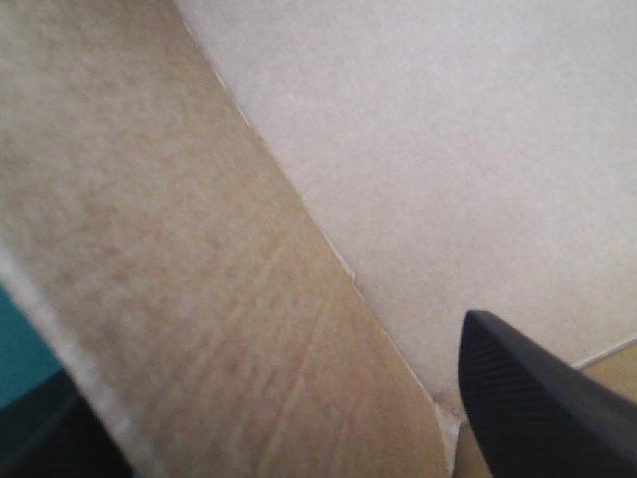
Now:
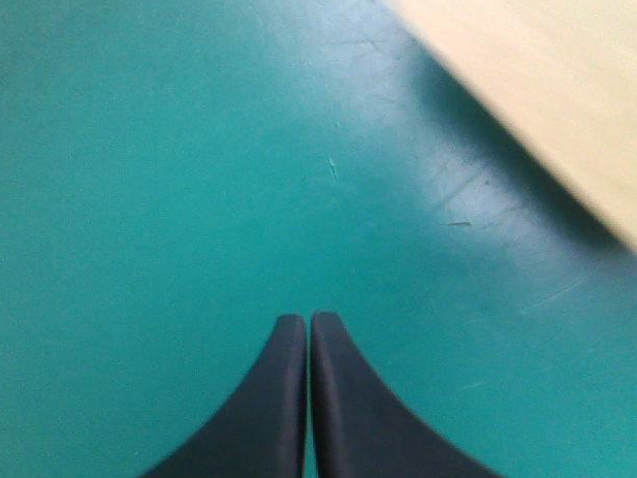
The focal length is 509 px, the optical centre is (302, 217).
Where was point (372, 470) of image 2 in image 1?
on the gripper
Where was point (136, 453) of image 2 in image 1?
out of view
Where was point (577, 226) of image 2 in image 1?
out of view
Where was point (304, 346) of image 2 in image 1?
on the gripper
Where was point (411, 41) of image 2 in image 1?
out of view
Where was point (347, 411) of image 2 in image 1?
on the gripper
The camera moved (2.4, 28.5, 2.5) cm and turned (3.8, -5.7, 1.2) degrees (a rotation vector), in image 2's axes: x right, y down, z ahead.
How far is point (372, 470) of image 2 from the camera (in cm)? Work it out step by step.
In image 1: it moves with the camera, so can't triangulate
Depth by eye ~ 6.1 cm
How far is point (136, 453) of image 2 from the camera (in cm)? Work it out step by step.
In image 1: out of view, so can't triangulate
Depth by eye ~ 22.9 cm
